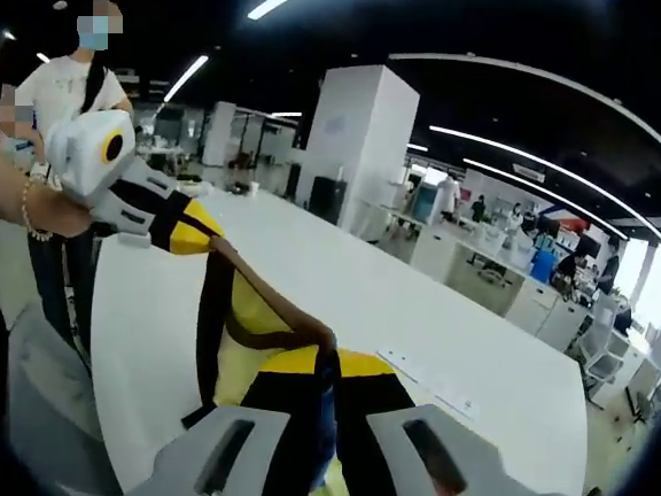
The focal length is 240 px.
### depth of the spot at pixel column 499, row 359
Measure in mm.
545 millimetres, roughly.

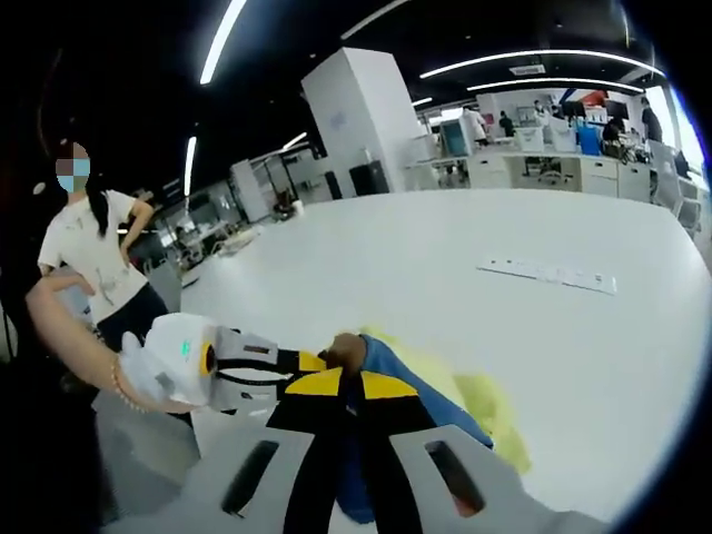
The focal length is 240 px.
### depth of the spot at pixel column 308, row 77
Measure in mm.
2581 millimetres, roughly.

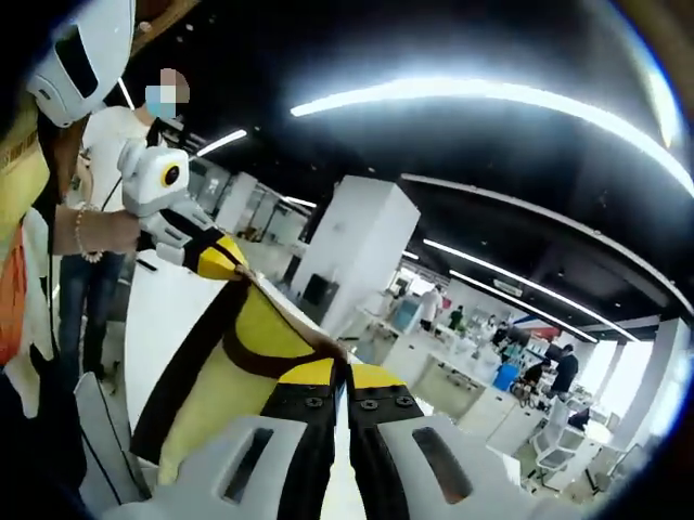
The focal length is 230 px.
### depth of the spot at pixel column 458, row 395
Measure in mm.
2996 millimetres, roughly.

